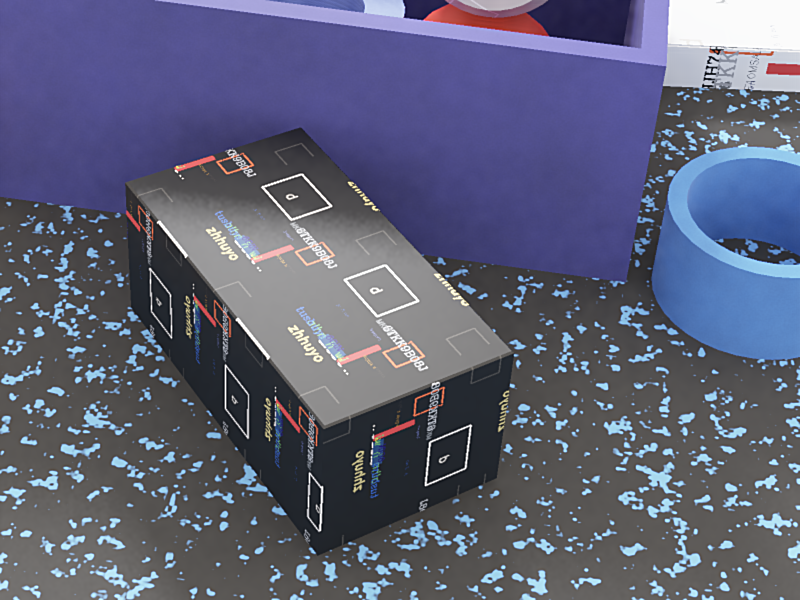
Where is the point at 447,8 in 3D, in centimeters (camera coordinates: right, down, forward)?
(2.3, -13.8, 87.2)

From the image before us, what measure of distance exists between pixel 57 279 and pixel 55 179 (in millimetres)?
56

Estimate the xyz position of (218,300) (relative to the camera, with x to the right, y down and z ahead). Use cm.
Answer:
(-7.1, 0.0, 71.8)

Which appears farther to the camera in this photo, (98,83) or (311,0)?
(311,0)

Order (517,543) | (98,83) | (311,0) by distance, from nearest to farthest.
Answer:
(517,543) → (98,83) → (311,0)

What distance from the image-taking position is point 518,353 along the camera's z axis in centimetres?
80.8

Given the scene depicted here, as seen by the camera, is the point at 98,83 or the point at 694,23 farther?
the point at 694,23

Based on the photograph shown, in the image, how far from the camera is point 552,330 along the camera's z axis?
821 millimetres

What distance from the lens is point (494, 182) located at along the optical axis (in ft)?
2.697

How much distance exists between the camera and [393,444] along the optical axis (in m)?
0.697

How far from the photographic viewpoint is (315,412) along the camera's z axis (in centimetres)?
67.2

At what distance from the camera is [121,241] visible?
0.849 meters

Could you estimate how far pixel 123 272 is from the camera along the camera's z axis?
2.732 feet

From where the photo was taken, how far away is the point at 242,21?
784 millimetres

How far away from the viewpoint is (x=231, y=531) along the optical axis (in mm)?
721

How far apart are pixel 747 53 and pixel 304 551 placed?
39.7 centimetres

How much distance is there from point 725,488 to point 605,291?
0.415 ft

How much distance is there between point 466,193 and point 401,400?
17.1cm

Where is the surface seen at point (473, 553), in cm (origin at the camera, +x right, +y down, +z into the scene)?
(2.9, 9.9, 72.1)

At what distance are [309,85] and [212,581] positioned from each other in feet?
0.743

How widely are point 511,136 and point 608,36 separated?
20.4 centimetres

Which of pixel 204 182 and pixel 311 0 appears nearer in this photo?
pixel 204 182

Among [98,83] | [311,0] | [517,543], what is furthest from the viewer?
[311,0]
